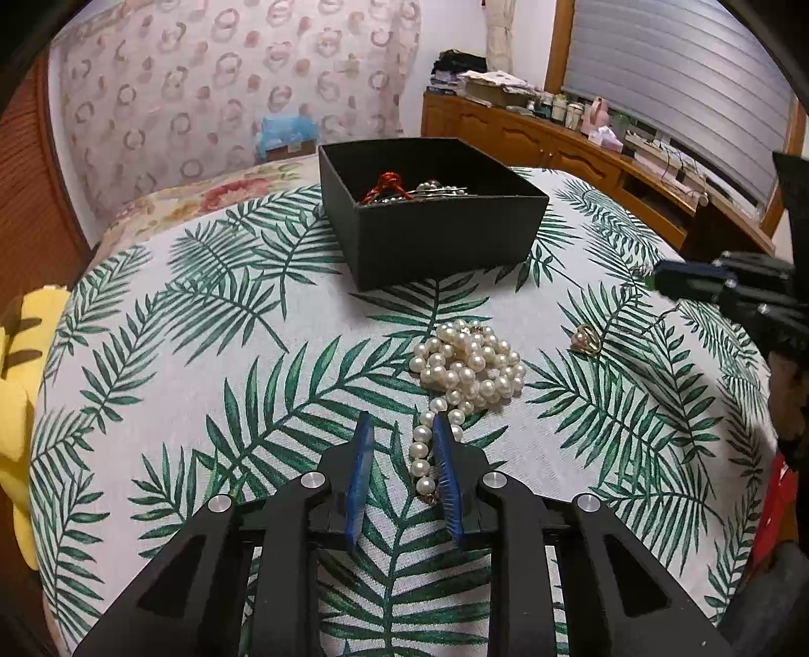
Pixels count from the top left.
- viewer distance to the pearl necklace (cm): 13.5
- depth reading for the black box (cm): 15.8
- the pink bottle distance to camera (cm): 100.1
